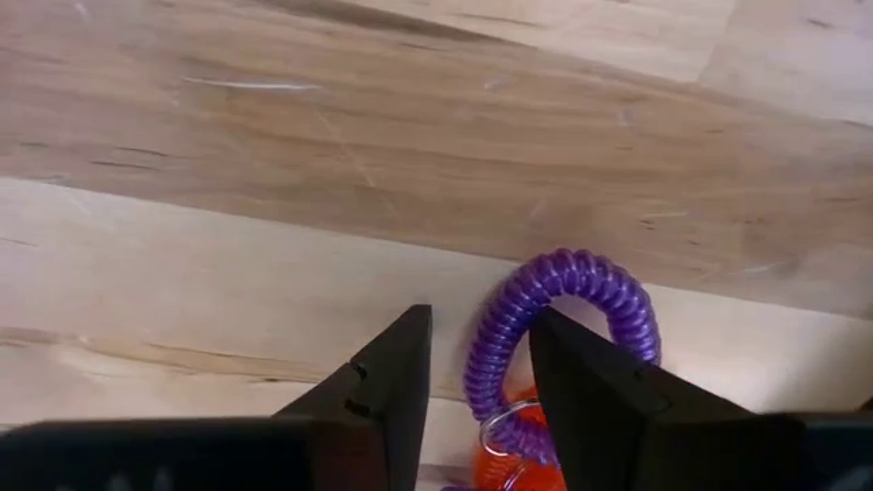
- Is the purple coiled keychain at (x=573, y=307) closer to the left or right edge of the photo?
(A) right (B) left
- A
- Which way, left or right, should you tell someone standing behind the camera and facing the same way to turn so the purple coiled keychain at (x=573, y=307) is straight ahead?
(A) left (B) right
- B
